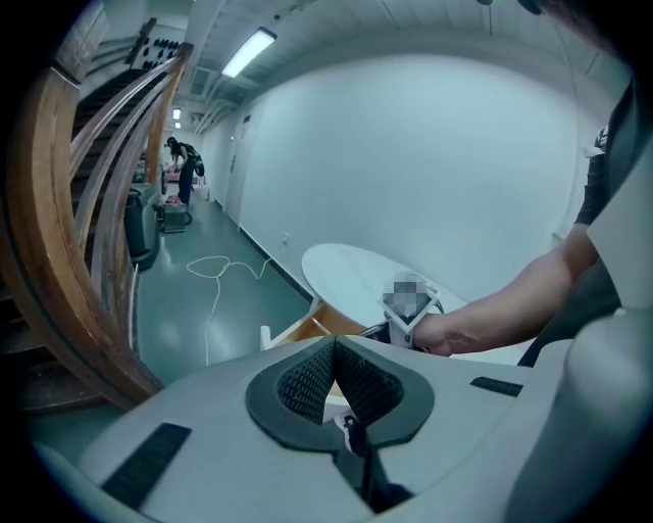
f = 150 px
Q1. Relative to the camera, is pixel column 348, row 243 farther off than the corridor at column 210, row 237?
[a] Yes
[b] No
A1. [b] No

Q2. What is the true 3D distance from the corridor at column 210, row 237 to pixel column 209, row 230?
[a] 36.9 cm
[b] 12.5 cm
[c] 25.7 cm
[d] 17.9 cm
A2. [c] 25.7 cm

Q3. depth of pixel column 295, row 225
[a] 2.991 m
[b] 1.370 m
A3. [b] 1.370 m

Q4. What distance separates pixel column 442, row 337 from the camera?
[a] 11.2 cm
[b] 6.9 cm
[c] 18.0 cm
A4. [c] 18.0 cm

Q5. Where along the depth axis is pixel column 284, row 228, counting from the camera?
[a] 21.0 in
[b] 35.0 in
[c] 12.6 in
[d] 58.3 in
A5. [d] 58.3 in

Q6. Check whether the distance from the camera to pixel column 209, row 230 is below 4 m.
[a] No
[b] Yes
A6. [b] Yes

